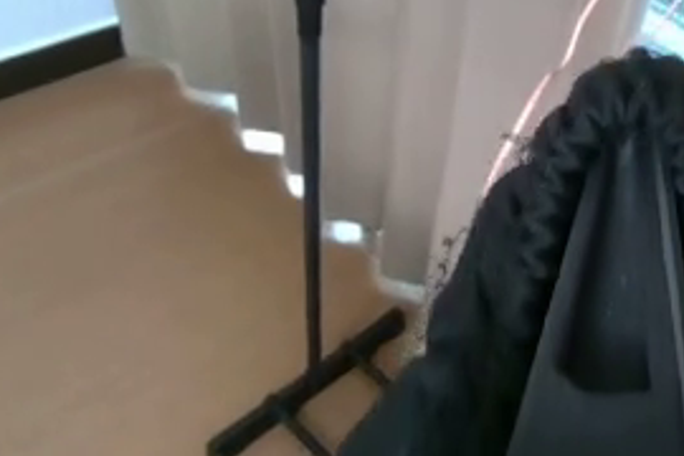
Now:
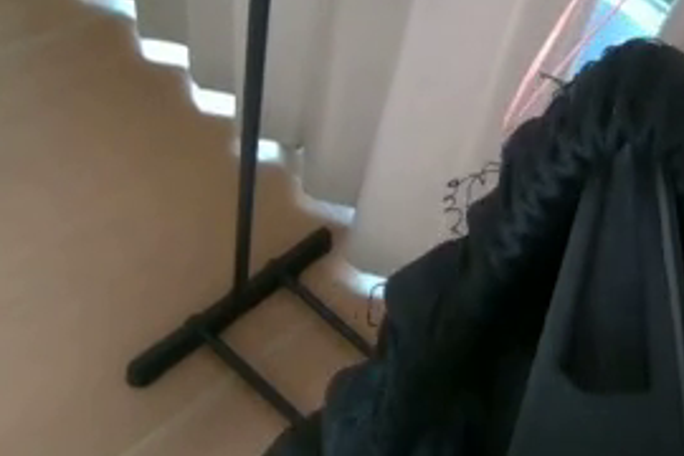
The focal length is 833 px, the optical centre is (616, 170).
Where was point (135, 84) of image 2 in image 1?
[236, 172]
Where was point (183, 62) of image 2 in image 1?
[278, 149]
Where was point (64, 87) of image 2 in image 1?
[171, 178]
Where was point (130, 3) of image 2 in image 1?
[232, 99]
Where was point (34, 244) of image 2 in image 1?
[135, 325]
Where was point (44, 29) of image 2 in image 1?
[158, 126]
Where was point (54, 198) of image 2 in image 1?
[155, 282]
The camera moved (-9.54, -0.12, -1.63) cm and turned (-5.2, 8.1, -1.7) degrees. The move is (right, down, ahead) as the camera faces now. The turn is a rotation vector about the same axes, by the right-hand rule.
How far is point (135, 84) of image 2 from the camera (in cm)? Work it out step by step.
In image 1: (236, 172)
Lens distortion: small
Without the rotation = (236, 172) rotated by (5.2, -8.1, 1.7) degrees = (82, 79)
Parallax in x = 82 - 135 = -53 px
Pixels from centre = 82 - 616 = -534 px
Depth = (focal length · move right - pixels from centre · move ahead) / parallax = (833 · (-9.54) - (-534) · (-1.63)) / (-53) = (-7946.82 - 870.42) / (-53) = -8817.24 / (-53) = 166.4 cm
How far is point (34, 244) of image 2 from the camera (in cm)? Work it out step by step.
In image 1: (135, 325)
Lens distortion: too large to triangulate
Depth by eye ≈ 137.1 cm
